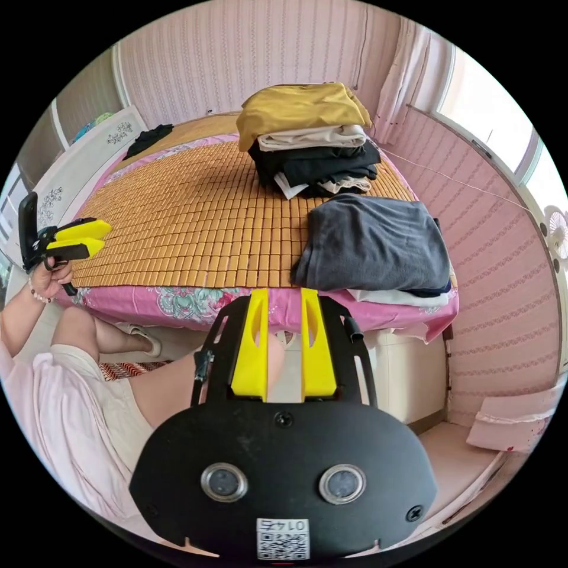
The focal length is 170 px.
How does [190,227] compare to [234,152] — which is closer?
[190,227]

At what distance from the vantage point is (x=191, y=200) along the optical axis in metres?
0.464

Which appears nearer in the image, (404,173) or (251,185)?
(251,185)

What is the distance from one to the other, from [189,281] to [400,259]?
0.462 m

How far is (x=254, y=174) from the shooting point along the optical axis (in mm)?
521

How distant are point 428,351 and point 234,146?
1745mm

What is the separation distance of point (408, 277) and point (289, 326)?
0.885 feet

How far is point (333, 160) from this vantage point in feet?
1.201

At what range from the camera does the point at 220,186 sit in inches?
19.47

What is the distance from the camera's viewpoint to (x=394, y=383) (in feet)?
2.627

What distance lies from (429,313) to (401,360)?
679 millimetres

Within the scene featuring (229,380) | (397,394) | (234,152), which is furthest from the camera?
(397,394)

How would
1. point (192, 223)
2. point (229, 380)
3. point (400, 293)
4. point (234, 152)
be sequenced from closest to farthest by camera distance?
1. point (229, 380)
2. point (400, 293)
3. point (192, 223)
4. point (234, 152)

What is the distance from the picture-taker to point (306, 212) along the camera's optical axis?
0.439m

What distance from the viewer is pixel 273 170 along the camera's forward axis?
0.404m

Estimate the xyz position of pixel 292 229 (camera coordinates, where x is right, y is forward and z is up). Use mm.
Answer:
(21, 414, 157)

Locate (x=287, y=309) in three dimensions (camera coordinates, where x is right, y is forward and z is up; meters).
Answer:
(0.007, 0.353, -0.041)

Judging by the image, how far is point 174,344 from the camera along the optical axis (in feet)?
2.546

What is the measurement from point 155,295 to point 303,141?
547 millimetres

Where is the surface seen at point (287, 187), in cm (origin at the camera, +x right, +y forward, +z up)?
(0.9, 42.8, 29.6)

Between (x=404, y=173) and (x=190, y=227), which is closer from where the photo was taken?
(x=190, y=227)

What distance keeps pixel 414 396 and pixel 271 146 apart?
1.459m

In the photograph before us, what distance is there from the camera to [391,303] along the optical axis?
0.349 m
